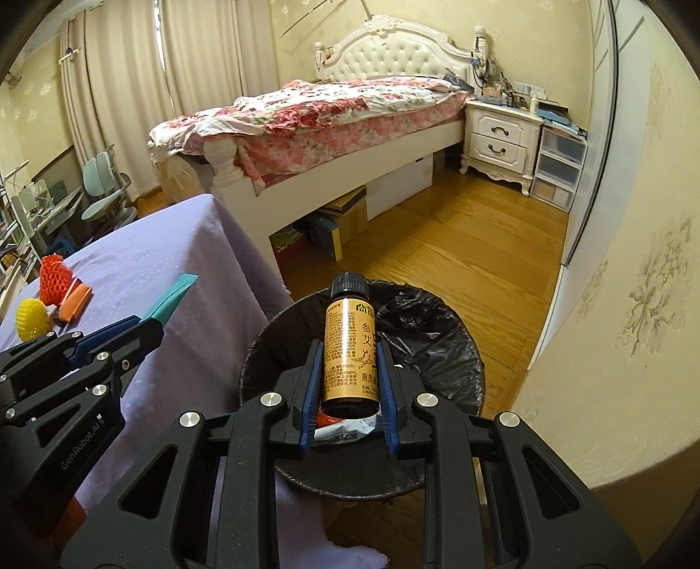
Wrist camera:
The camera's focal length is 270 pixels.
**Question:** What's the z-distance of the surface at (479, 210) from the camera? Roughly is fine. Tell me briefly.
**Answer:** I'd say 136 cm.

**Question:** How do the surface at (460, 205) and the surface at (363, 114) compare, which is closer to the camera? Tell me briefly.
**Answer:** The surface at (363, 114) is in front.

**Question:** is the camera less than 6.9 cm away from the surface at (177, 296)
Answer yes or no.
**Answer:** no

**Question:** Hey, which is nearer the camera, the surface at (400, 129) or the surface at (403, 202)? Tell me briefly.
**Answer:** The surface at (400, 129), I think.

